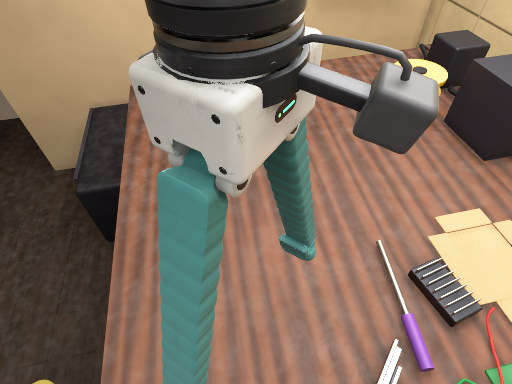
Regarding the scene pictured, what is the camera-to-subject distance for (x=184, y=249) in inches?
6.86

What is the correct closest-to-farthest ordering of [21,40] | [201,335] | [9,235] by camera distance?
[201,335] → [21,40] → [9,235]

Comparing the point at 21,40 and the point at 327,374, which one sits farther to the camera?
the point at 21,40

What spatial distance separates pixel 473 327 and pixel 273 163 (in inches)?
26.06

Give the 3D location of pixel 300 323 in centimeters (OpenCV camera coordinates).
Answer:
(9.2, 27.3, 67.3)

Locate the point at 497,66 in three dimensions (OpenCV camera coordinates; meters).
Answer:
(0.685, -0.356, 0.920)

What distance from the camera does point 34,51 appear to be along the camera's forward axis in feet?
5.278

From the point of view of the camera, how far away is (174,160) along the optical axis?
16.8 centimetres

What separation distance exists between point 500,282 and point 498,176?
365 millimetres

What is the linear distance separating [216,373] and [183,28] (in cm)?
64.6

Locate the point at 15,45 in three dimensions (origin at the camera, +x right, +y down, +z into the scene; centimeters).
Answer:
(-116.7, -71.1, 157.3)

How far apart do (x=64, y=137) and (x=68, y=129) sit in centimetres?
7.0

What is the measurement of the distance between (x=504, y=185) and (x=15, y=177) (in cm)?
257.3

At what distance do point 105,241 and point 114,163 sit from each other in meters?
0.476

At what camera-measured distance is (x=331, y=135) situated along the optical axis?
42.60 inches

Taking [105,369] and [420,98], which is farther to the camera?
[105,369]

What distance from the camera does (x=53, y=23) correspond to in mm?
1539

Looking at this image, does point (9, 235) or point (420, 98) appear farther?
point (9, 235)

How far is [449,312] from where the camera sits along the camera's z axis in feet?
2.137

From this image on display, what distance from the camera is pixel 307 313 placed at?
0.686 metres

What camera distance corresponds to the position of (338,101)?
132 mm

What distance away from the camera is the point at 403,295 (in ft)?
2.318

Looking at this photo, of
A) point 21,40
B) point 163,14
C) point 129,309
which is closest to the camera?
point 163,14
